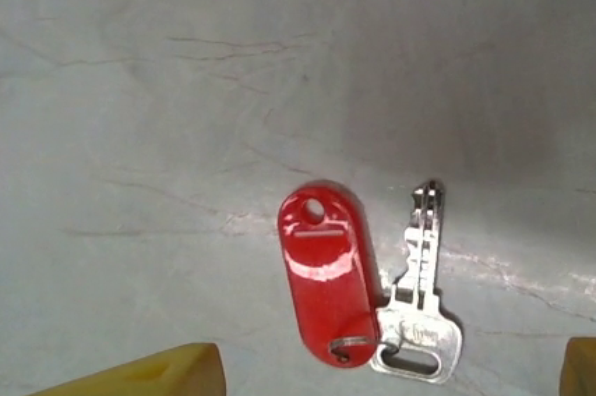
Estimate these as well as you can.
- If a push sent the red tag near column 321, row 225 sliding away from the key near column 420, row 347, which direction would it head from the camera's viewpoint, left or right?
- Left
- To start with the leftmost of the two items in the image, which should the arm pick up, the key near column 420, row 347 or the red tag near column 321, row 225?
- The red tag
